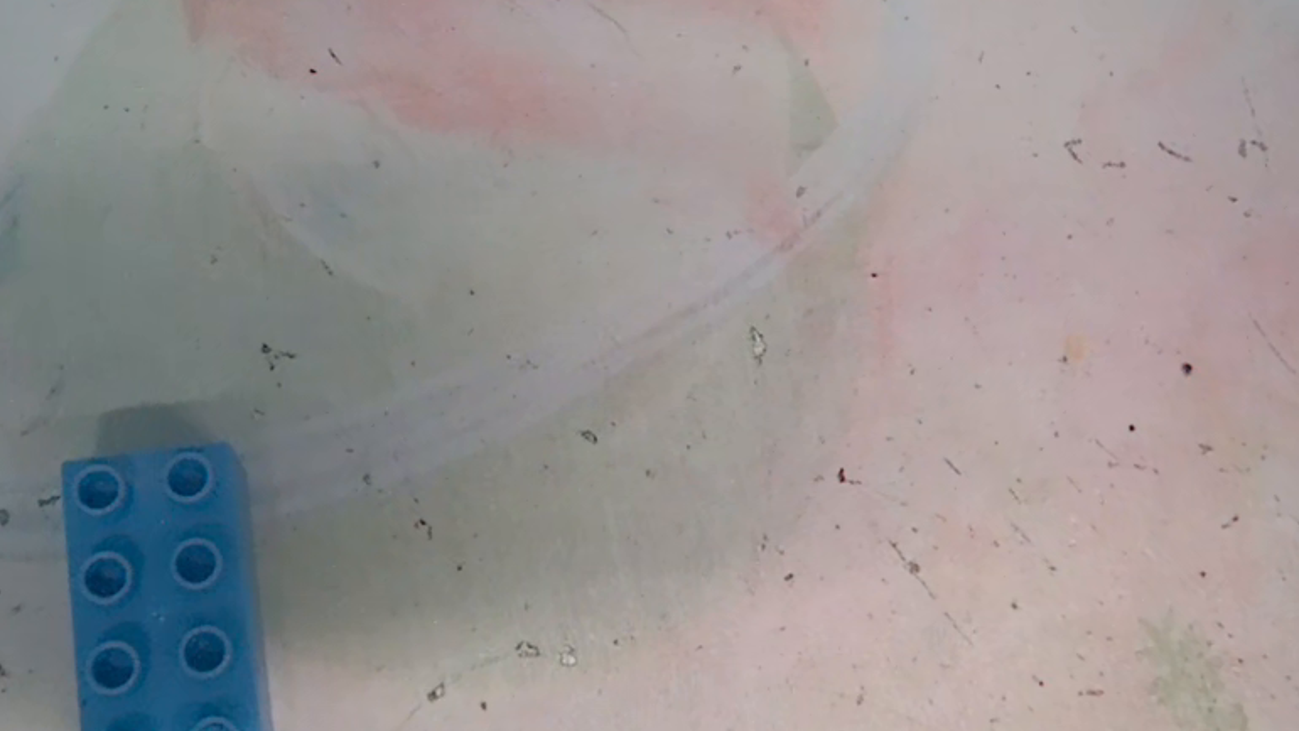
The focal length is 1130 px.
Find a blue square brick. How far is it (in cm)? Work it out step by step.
Pixel: (159, 534)
Endpoints: (74, 636), (258, 617)
Apparent span = √((258 − 74)² + (636 − 617)²) = 185 px
True span ≈ 3.4 cm
Distance from the camera = focal length × true span / apparent span = 1130 × 3.4 / 185 = 20.8 cm
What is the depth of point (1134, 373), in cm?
29.5
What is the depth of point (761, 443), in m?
0.270
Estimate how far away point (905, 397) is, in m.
0.280
